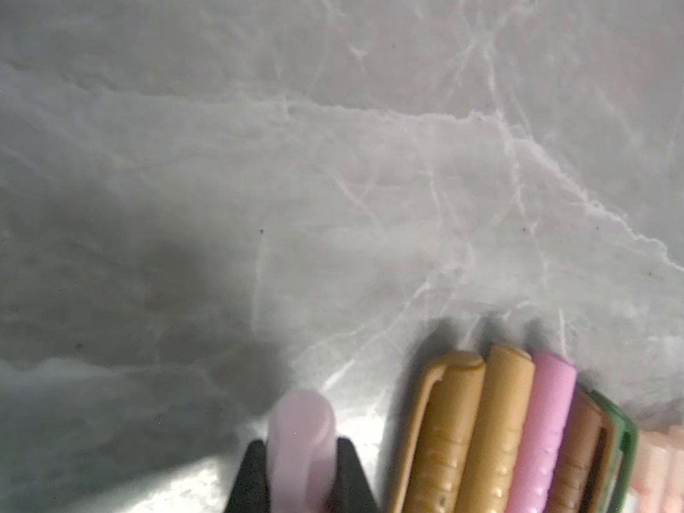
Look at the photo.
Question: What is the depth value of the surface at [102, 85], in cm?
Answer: 8.0

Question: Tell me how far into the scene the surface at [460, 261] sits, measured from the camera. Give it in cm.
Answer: 13.0

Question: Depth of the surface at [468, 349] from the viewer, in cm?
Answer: 13.7

